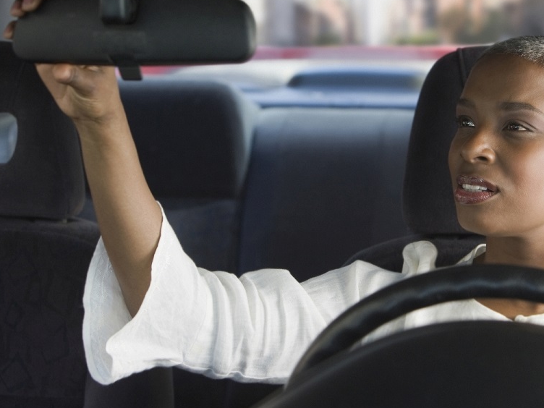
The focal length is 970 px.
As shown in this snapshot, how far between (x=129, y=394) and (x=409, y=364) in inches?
38.2

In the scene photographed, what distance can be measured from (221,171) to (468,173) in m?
1.18

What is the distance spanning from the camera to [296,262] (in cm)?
231

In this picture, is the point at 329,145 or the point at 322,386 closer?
the point at 322,386

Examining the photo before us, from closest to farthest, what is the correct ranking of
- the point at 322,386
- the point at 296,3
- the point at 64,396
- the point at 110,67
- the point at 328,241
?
the point at 322,386 < the point at 110,67 < the point at 64,396 < the point at 328,241 < the point at 296,3

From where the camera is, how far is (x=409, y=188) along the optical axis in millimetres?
1698

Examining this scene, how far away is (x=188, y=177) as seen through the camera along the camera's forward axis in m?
2.49

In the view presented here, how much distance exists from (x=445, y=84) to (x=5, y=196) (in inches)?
33.0

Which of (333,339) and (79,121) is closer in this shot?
(333,339)

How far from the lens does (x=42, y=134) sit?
1797 mm

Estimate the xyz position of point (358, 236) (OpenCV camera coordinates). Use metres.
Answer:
(0.21, 0.08, 2.36)

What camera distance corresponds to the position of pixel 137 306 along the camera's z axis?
137 cm

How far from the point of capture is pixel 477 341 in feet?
2.66

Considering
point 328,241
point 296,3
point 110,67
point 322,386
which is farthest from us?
point 296,3

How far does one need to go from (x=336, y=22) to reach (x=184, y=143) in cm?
259

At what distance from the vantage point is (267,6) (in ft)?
14.7

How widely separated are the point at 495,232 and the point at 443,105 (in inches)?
13.9

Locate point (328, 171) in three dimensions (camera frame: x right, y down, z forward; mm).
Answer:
(144, -84, 2482)

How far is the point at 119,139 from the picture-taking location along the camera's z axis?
4.33ft

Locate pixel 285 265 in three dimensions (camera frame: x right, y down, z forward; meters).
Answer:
(0.03, 0.15, 2.32)

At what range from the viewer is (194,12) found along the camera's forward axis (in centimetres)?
91

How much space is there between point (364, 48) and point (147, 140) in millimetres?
1065

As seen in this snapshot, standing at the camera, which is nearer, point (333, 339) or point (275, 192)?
point (333, 339)
